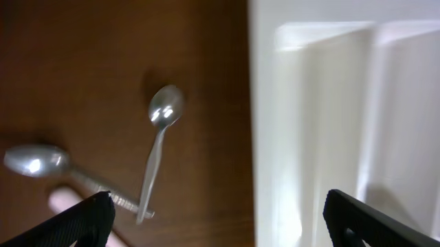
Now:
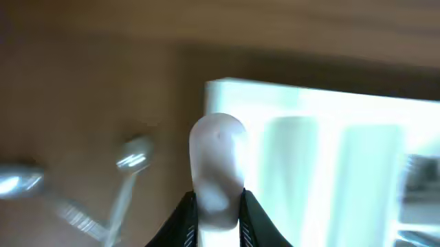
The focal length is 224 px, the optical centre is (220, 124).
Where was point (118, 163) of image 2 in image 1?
[150, 116]
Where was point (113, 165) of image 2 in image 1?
[145, 121]
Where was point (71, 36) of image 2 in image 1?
out of view
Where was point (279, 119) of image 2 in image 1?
[319, 45]
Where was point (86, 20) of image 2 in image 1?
out of view
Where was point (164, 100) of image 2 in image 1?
[190, 39]
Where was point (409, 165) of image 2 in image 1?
out of view
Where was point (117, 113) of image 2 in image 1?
[139, 62]
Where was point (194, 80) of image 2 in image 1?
[221, 11]
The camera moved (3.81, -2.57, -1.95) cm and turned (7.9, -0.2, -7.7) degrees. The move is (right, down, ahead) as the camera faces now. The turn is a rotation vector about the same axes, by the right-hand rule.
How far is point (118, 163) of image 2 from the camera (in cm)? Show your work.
Match in image 1: (150, 116)
Lens distortion: small
Corrected for the turn = (150, 116) rotated by (-7.9, 0.2, 7.7) degrees = (150, 138)
Shift in x = 150 - 118 = 32 px
Pixels from centre = 150 - 220 = -70 px
Depth = (focal length * move right - pixels from centre * move ahead) / shift = (224 * 3.81 - (-70) * (-1.95)) / 32 = (853.44 - 136.5) / 32 = 716.94 / 32 = 22.4 cm
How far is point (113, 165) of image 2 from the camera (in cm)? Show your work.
Match in image 1: (145, 121)
Lens distortion: small
Corrected for the turn = (145, 121) rotated by (-7.9, 0.2, 7.7) degrees = (145, 142)
Shift in x = 145 - 113 = 32 px
Pixels from centre = 145 - 220 = -75 px
Depth = (focal length * move right - pixels from centre * move ahead) / shift = (224 * 3.81 - (-75) * (-1.95)) / 32 = (853.44 - 146.25) / 32 = 707.19 / 32 = 22.1 cm
